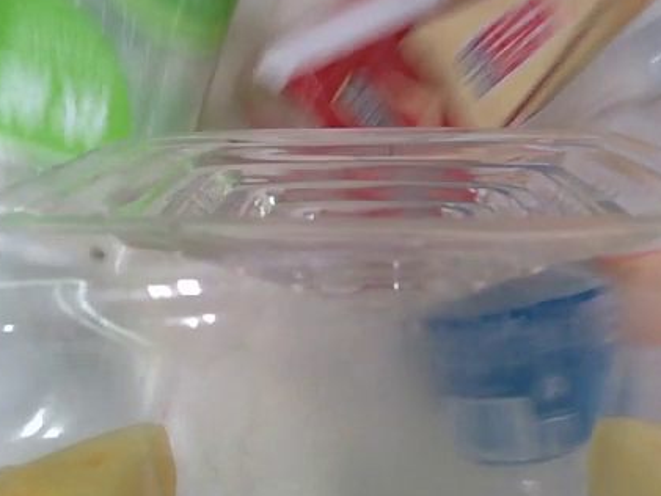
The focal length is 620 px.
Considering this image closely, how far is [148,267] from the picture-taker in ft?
0.615

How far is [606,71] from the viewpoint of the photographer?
0.820ft

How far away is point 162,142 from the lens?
0.508 feet

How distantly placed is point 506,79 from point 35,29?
0.405ft

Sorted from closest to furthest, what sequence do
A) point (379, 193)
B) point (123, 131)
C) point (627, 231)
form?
point (123, 131) < point (379, 193) < point (627, 231)

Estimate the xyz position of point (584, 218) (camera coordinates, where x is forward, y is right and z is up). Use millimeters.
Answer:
(205, 87, 10)

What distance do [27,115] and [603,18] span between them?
0.166 meters

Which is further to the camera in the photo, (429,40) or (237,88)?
(237,88)

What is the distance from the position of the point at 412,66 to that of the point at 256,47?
0.252ft

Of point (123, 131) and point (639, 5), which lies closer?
point (123, 131)

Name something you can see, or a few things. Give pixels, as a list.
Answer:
- clear square-sided bottle (379, 320)

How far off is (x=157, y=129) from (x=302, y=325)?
74 millimetres

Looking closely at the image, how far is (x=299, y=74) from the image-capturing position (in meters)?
0.157

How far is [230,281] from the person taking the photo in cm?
19.2

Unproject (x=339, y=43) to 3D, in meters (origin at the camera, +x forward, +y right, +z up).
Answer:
(0.160, 0.003, 0.054)

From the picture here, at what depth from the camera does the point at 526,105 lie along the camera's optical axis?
0.587ft

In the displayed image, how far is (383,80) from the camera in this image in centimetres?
16.2

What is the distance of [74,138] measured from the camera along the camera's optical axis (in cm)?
14.9
